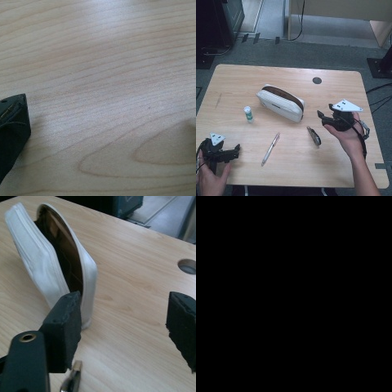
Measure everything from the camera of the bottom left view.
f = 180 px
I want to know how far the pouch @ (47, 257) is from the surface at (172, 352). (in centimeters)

19.5

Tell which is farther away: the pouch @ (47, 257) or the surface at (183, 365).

surface at (183, 365)

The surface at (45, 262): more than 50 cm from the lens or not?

no

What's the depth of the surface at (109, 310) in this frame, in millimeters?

275

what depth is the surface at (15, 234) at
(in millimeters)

234

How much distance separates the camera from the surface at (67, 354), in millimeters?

74

